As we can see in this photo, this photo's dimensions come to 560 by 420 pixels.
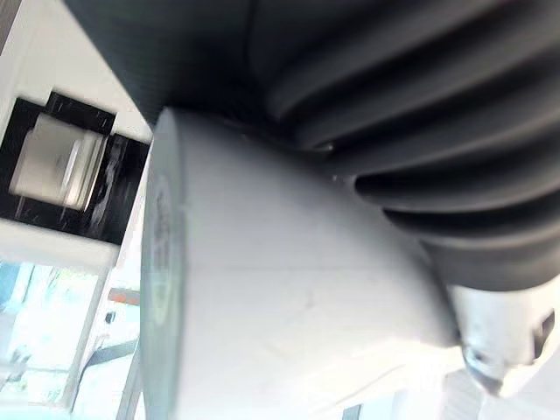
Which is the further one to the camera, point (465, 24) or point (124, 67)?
point (124, 67)

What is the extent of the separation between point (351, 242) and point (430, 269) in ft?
0.095

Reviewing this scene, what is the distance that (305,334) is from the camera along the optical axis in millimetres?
61

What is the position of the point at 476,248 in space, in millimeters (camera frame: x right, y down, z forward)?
(45, 8, 64)

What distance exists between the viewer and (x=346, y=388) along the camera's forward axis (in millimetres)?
70

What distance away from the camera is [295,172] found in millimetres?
66

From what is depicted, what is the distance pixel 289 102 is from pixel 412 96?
26 millimetres

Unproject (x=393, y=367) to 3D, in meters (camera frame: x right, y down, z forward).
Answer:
(0.030, 0.043, 0.076)

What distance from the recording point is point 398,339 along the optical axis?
7.3 centimetres

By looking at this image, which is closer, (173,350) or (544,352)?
(173,350)

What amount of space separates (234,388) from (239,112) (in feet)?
0.208

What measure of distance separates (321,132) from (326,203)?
1.7 cm

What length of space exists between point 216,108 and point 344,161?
35 millimetres

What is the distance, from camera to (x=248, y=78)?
0.061 metres

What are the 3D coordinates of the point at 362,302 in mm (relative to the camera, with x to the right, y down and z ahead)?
(19, 22, 67)

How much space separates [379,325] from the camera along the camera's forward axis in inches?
2.75

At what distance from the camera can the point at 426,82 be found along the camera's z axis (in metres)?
0.052

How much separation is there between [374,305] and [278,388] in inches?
1.20

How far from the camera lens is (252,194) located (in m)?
0.060

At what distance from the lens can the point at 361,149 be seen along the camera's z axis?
61 mm
